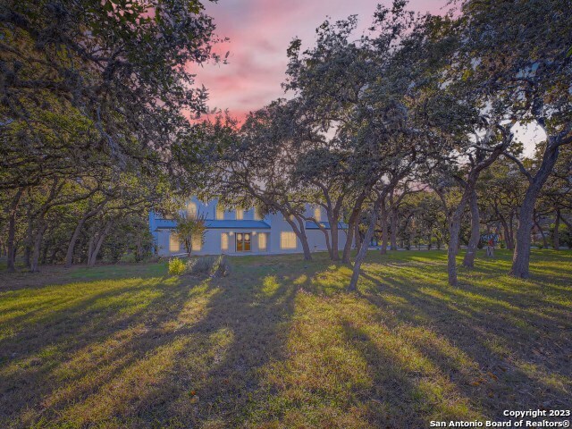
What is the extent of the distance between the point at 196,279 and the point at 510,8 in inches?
596

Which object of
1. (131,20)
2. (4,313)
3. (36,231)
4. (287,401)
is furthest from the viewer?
(36,231)

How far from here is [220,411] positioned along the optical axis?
10.5 feet

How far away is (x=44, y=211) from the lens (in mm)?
15141

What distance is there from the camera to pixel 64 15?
176 inches

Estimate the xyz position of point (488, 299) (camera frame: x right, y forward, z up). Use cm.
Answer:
(617, 818, -260)

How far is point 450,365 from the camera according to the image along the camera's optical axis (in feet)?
13.8

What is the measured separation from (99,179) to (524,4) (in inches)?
567

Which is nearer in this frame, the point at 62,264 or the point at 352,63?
the point at 352,63

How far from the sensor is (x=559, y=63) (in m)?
7.33

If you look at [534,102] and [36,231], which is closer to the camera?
[534,102]

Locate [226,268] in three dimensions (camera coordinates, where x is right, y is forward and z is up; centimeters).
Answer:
(-319, 1441, -290)

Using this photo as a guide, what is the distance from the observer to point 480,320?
6340mm

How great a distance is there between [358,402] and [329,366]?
882 millimetres

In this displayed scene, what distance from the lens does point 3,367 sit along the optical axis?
440 centimetres

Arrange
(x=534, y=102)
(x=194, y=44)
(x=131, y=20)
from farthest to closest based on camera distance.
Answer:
(x=534, y=102)
(x=194, y=44)
(x=131, y=20)

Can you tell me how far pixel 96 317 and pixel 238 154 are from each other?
11.2 meters

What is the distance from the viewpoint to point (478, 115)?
8250 mm

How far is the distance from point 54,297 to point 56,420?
28.5 ft

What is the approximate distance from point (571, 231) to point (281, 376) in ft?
146

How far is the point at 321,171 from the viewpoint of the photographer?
1200cm

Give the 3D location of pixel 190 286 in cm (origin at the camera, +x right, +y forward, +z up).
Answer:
(-396, 1116, -299)

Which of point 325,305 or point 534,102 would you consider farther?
point 534,102
